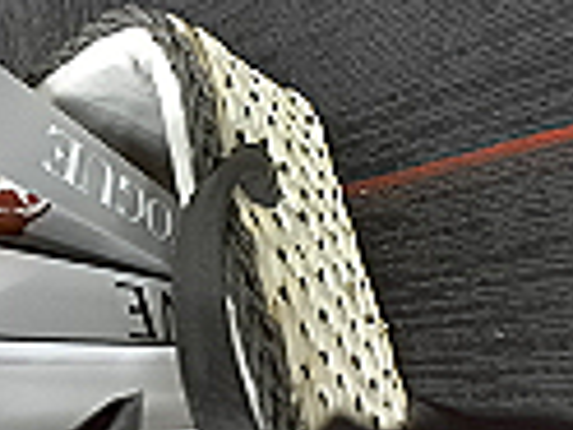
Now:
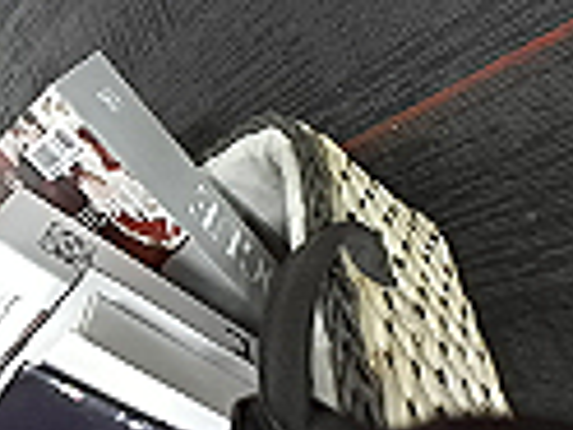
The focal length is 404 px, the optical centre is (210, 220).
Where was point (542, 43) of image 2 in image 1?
[551, 139]
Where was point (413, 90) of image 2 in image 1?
[394, 154]
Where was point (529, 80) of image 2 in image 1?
[527, 178]
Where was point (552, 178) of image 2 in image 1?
[528, 296]
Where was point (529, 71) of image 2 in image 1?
[529, 167]
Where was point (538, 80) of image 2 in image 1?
[537, 180]
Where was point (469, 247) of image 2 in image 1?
[420, 351]
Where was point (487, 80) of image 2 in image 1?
[481, 166]
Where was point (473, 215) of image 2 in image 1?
[434, 316]
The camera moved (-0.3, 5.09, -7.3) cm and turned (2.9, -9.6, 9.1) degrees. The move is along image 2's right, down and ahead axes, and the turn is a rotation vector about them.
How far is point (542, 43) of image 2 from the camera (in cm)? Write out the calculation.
Same point in image 1: (551, 139)
Lens distortion: small
Corrected for the turn = (551, 139) rotated by (-2.9, 9.6, -9.1) degrees = (661, 81)
Shift in x = 661 - 542 = 119 px
Pixels from centre = 661 - 210 = 451 px
Depth = (focal length * move right - pixels from centre * move ahead) / shift = (404 * (-0.3) - 451 * (-7.3)) / 119 = (-121.2 - (-3292.3)) / 119 = 3171.1 / 119 = 26.6 cm
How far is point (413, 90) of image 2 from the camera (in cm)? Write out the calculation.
Same point in image 1: (394, 154)
Lens distortion: small
Corrected for the turn = (394, 154) rotated by (-2.9, 9.6, -9.1) degrees = (468, 133)
Shift in x = 468 - 413 = 55 px
Pixels from centre = 468 - 210 = 258 px
Depth = (focal length * move right - pixels from centre * move ahead) / shift = (404 * (-0.3) - 258 * (-7.3)) / 55 = (-121.2 - (-1883.4)) / 55 = 1762.2 / 55 = 32.0 cm
